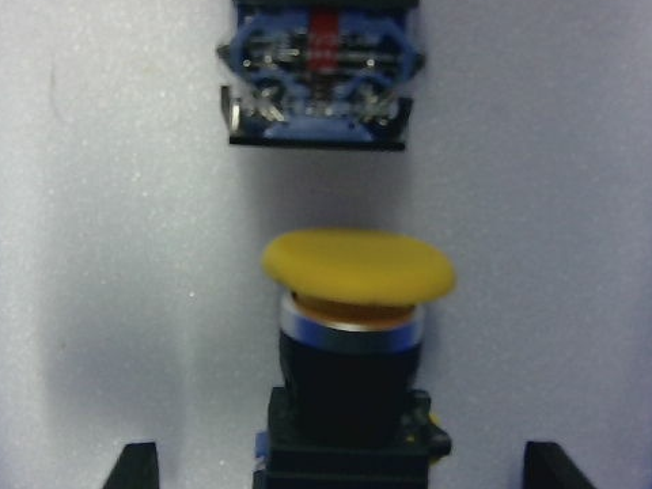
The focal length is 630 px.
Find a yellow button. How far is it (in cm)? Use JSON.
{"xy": [351, 266], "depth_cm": 12.4}
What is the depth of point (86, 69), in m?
0.14
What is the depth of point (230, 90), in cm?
11.2
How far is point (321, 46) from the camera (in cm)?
11.0
